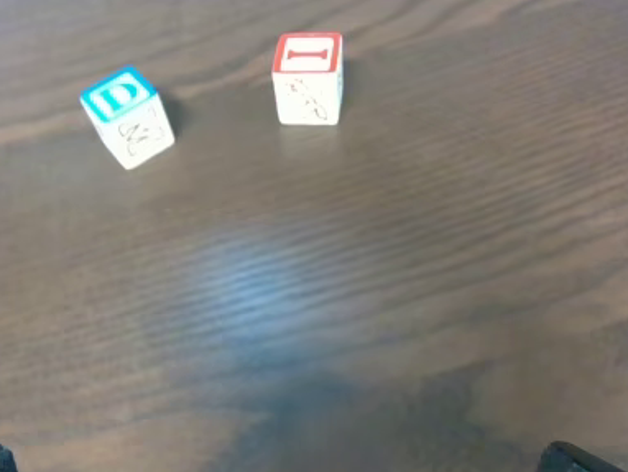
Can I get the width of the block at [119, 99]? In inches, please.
1.3 in wide.
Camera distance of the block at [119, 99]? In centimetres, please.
It's 24.9 cm away.
